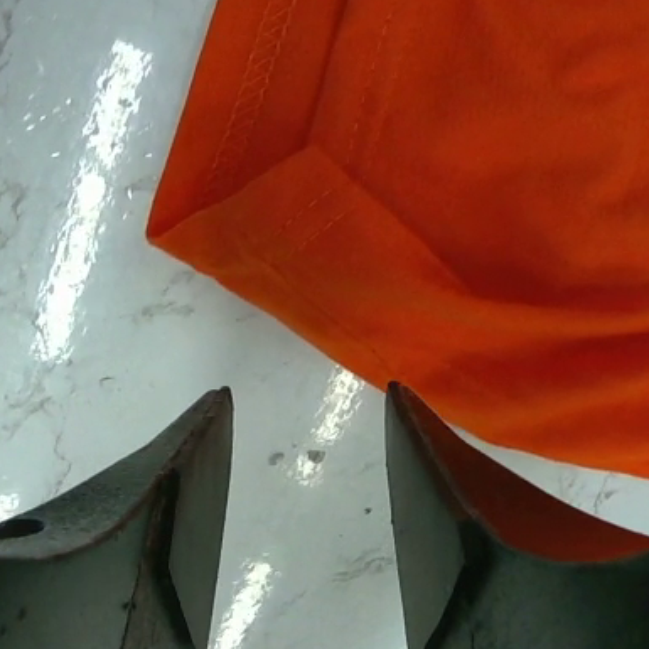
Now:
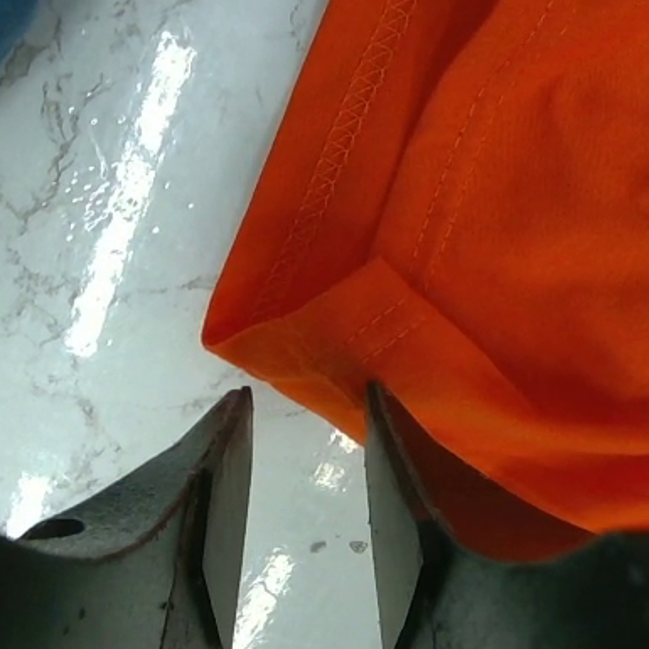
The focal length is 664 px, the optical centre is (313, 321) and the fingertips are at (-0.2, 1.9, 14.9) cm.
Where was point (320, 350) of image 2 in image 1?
[260, 235]
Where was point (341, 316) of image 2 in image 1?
[279, 199]
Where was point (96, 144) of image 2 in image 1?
[31, 43]
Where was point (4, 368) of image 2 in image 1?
out of view
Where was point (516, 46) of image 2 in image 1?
out of view
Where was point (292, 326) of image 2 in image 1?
[232, 210]
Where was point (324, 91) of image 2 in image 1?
out of view
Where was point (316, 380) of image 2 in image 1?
[258, 269]
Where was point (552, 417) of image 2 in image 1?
[491, 304]
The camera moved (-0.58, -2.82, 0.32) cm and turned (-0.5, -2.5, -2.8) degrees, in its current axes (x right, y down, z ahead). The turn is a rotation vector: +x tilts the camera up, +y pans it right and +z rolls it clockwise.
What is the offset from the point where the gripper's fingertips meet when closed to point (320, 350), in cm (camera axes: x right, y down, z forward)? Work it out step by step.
Match in image 1: (260, 235)
Lens distortion: small
Corrected for the turn = (260, 235) rotated by (0.5, 2.5, 2.8) degrees = (293, 228)
Shift in y = 228 - 350 = -122 px
Pixels from centre = 228 - 321 = -93 px
Depth = (focal length * move down - pixels from centre * move ahead) / shift = (664 * (-2.82) - (-93) * 0.32) / (-122) = (-1872.48 - (-29.76)) / (-122) = -1842.72 / (-122) = 15.1 cm
Right of the camera = (x - centre x) * depth / focal length = (320 - 313) * 15.1 / 664 = 0.2 cm
Down from the camera = (y - centre y) * depth / focal length = (350 - 321) * 15.1 / 664 = 0.7 cm
Offset = (right, down, depth) - fingertips = (0.2, 0.7, 15.1) - (-0.2, 1.9, 14.9) = (0.4, -1.2, 0.2) cm
Would the fingertips close on that exact spot? maybe
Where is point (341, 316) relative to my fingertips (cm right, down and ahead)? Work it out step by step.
Match in image 1: (279, 199)
Lens distortion: small
Corrected for the turn = (279, 199) rotated by (0.5, 2.5, 2.8) degrees = (314, 192)
Shift in y = 192 - 316 = -124 px
Pixels from centre = 192 - 321 = -129 px
Depth = (focal length * move down - pixels from centre * move ahead) / shift = (664 * (-2.82) - (-129) * 0.32) / (-124) = (-1872.48 - (-41.28)) / (-124) = -1831.2 / (-124) = 14.8 cm
Right of the camera = (x - centre x) * depth / focal length = (341 - 313) * 14.8 / 664 = 0.6 cm
Down from the camera = (y - centre y) * depth / focal length = (316 - 321) * 14.8 / 664 = -0.1 cm
Offset = (right, down, depth) - fingertips = (0.6, -0.1, 14.8) - (-0.2, 1.9, 14.9) = (0.8, -2.0, -0.1) cm
Would the fingertips close on that exact spot? maybe
